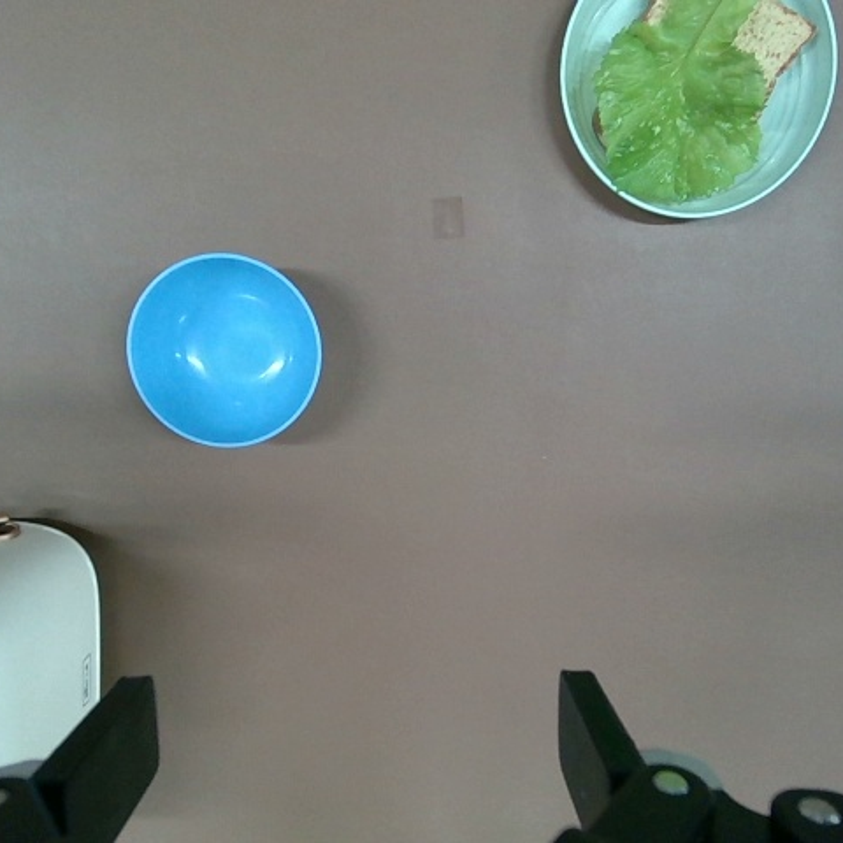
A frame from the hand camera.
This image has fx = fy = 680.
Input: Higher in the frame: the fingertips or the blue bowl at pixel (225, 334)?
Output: The blue bowl at pixel (225, 334).
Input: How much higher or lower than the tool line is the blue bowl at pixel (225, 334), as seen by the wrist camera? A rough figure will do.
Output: Up by 10 cm.
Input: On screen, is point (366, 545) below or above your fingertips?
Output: Above.
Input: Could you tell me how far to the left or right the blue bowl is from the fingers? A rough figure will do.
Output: Left by 12 cm.
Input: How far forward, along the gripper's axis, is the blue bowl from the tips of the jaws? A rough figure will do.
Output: ~36 cm.
